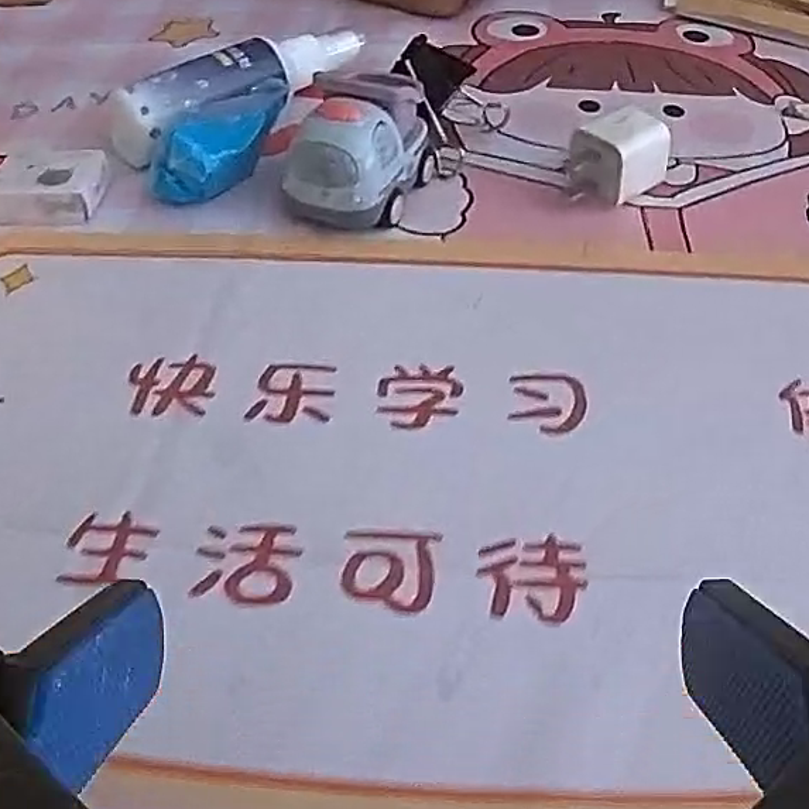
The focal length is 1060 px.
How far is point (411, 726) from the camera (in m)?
0.227
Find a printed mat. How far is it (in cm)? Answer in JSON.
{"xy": [571, 483], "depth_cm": 28.1}
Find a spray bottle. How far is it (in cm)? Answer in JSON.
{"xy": [218, 84], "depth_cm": 40.3}
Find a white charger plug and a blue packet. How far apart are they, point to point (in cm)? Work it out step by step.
White charger plug: at (620, 158), depth ~ 36.5 cm
Blue packet: at (211, 151), depth ~ 36.8 cm
Difference in the image plane ~ 14.5 cm
Depth difference = 36.8 - 36.5 = 0.3 cm
Total distance = sqrt(difference in the image plane**2 + depth difference**2) = sqrt(14.5**2 + 0.3**2) = 14.5 cm
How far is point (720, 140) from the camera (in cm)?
42.1
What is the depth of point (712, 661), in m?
0.120
